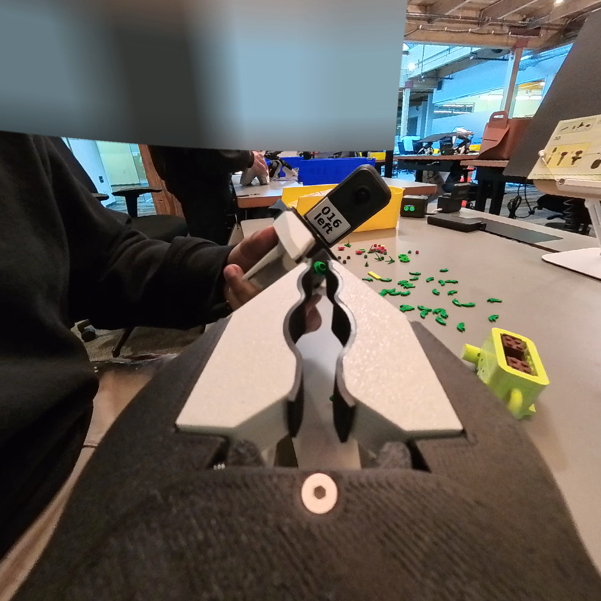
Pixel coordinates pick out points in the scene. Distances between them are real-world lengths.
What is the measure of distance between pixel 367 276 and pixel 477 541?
0.470 m

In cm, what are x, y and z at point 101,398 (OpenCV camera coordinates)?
(-20.5, 10.0, 33.1)

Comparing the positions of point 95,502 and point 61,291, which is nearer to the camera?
point 95,502

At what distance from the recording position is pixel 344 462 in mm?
212

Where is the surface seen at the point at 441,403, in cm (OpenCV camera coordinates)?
(3.3, 2.4, 6.8)

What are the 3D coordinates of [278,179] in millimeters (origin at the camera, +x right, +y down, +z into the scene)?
(-102, -625, 1494)

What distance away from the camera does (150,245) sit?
0.375 metres

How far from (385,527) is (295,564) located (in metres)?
0.014

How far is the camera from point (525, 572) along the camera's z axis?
0.041 meters

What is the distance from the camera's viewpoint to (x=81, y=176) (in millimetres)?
1285

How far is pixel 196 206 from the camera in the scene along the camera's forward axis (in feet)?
3.636

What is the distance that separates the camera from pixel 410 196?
87.4cm

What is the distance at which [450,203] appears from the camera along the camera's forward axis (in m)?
0.892

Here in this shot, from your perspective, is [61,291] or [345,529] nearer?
[345,529]

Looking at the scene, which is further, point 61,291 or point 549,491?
point 61,291

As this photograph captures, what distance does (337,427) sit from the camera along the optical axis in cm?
20.3

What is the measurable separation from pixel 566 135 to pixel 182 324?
26.75 inches

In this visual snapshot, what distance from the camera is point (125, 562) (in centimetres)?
4.6

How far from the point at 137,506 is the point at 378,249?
608 mm

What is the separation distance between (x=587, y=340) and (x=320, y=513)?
1.333 feet

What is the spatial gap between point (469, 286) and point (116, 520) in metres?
0.494
